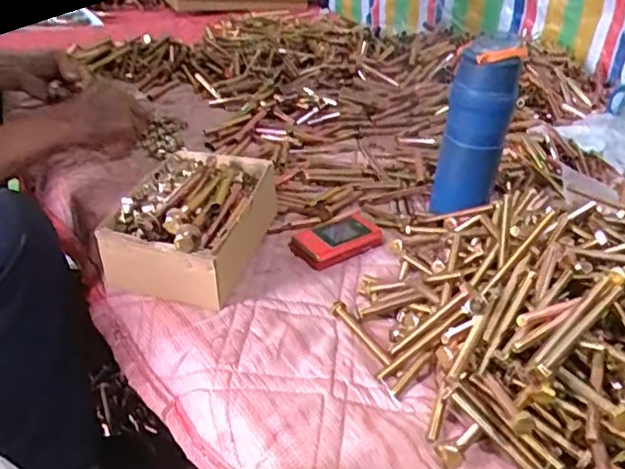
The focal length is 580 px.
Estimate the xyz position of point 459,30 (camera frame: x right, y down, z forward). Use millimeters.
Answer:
(319, -443, 1257)

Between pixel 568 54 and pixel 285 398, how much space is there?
0.96 meters

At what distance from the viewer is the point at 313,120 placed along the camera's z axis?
37.63 inches

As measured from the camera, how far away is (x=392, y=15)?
5.274 feet

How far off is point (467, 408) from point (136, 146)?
57.7 cm

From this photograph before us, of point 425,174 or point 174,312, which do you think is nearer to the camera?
point 174,312

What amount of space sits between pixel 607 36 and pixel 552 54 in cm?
10.0

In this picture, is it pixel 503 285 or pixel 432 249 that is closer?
pixel 503 285

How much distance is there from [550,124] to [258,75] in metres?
0.55

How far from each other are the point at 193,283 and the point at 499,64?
1.387 ft

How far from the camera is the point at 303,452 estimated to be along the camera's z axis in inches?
17.44

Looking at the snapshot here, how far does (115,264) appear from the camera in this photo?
58.6 cm

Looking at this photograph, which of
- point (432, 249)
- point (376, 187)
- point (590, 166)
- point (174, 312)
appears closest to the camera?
point (174, 312)

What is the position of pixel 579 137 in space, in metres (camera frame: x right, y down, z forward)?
(0.429, -0.155, 0.925)

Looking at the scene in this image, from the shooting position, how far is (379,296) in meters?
0.58

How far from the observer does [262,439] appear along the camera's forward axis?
0.46 metres

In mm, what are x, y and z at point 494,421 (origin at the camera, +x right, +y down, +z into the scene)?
(147, 152, 468)

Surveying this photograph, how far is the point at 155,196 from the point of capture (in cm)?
61.0

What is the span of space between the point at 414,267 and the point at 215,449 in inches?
11.62

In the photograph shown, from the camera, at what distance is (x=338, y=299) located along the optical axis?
0.59m

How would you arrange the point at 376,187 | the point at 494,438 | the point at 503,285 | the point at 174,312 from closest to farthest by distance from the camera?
the point at 494,438
the point at 503,285
the point at 174,312
the point at 376,187

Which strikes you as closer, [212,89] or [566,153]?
[566,153]

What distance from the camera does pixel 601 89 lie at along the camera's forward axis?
3.579 feet
